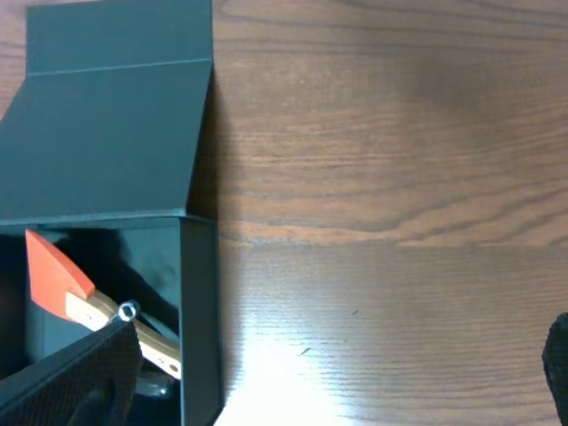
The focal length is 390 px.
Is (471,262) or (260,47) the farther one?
(260,47)

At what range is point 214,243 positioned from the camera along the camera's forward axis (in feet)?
1.227

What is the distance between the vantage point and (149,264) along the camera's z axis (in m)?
0.390

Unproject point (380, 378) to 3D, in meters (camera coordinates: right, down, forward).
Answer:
(0.090, 0.154, 0.351)

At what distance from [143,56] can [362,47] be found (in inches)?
8.88

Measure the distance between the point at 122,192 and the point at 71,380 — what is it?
0.268 meters

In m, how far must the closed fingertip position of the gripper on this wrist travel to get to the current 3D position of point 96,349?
0.049

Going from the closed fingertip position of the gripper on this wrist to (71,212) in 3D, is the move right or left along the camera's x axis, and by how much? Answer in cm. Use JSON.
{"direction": "left", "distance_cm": 17.6}

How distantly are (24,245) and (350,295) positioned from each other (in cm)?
32.5

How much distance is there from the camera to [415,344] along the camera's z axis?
0.349 meters

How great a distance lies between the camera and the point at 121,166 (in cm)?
33.7

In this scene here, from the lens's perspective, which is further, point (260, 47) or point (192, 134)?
point (260, 47)

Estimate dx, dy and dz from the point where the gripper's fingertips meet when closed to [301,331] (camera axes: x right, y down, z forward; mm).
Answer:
(9, 79, 271)

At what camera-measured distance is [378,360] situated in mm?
353

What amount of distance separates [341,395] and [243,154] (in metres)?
0.250

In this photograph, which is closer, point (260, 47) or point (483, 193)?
point (483, 193)

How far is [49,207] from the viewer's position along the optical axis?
32.5 centimetres

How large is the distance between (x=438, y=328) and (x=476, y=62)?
0.262 m

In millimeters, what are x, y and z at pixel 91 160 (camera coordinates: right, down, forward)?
(-165, -46, 347)

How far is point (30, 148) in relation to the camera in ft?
1.202

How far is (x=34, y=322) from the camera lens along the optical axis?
40.1 cm

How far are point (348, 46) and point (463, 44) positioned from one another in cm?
11.4

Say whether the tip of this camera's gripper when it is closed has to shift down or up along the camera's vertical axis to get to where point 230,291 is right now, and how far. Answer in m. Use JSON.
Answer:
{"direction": "down", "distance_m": 0.042}

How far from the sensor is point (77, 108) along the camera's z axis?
38.7 centimetres

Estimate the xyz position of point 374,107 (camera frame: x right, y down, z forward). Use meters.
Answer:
(0.090, -0.105, 0.373)
